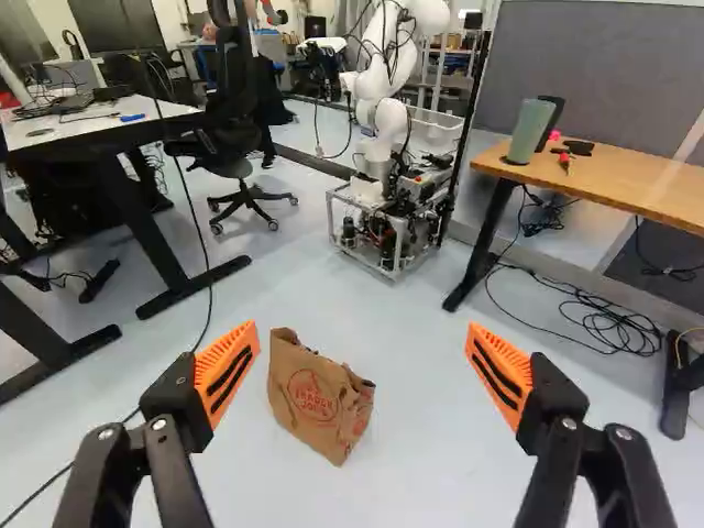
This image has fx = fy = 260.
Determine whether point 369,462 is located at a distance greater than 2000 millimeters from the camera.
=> no
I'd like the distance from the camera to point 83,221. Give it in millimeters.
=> Seen from the camera, point 83,221 lies at a depth of 1752 millimeters.
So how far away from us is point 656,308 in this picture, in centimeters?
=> From the viewpoint of this photo, point 656,308 is 122.8 centimeters away.
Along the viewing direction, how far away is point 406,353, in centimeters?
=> The camera sees point 406,353 at a depth of 112.3 centimeters.
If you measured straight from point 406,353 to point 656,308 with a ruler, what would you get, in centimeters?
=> The segment joining point 406,353 and point 656,308 has a length of 125.2 centimeters.
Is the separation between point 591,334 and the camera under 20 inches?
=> no
